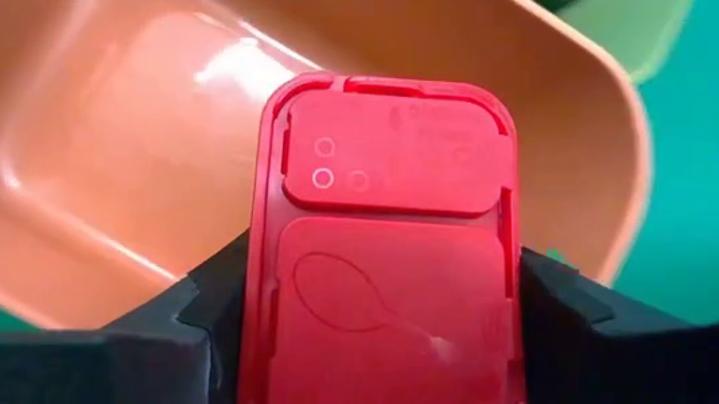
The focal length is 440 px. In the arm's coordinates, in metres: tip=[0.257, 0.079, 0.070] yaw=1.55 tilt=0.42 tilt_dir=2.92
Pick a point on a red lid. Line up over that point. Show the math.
Red lid: at (381, 315)
Where the gripper would land: (368, 237)
Offset right in the picture: about -0.005 m (measured in the arm's xy plane; from this camera angle, the point appears right of the landing spot)
Offset up in the picture: about -0.008 m
Picture right, in the arm's axes = (cos(yaw), sin(yaw)) = (cos(1.55), sin(1.55)) = (0.021, 1.000)
Picture up, in the arm's axes = (-sin(yaw), cos(yaw)) = (-1.000, 0.021)
Move = offset right * picture right + offset up * picture up = -0.005 * (0.021, 1.000) + (-0.008) * (-1.000, 0.021) = (0.008, -0.005) m
Target = tip + move = (0.257, 0.079) + (0.008, -0.005) = (0.265, 0.074) m
Distance to move = sqrt(0.008^2 + (-0.005)^2) = 0.009 m
Lined up before moving (within 0.02 m)? 0.009 < 0.02, so yes
